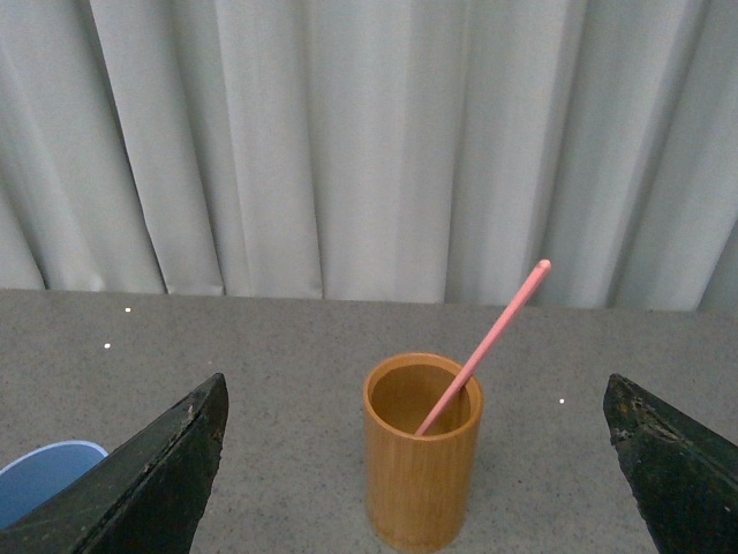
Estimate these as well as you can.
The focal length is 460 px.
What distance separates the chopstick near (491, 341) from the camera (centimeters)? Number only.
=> 30.2
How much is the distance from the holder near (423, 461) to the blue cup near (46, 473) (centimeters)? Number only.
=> 23.5
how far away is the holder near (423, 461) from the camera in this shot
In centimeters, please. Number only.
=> 28.4
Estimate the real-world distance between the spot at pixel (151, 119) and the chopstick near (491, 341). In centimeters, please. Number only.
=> 44.5
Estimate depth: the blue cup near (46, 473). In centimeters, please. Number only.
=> 28.4
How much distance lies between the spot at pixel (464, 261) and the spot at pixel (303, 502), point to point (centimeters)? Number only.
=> 38.0
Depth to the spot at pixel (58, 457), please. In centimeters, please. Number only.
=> 28.5
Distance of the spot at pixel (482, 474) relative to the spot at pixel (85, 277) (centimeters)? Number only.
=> 58.9
